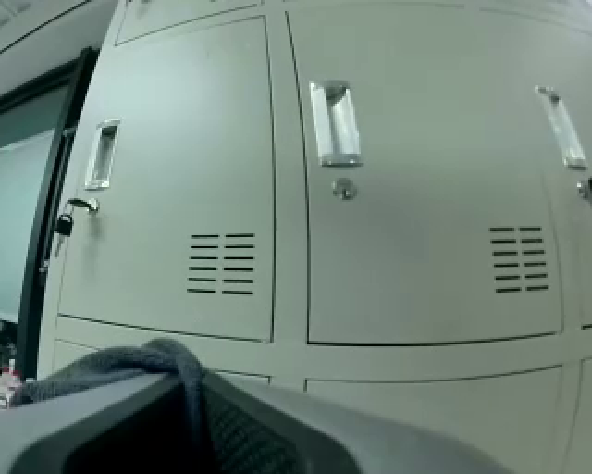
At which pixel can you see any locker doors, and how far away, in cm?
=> (415, 187), 28.2cm
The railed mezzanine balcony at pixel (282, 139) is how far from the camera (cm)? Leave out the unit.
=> not visible
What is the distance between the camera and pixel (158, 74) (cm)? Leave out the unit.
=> 32.7
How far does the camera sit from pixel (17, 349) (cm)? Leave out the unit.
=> 84.5
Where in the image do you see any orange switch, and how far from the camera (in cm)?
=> orange switch not visible
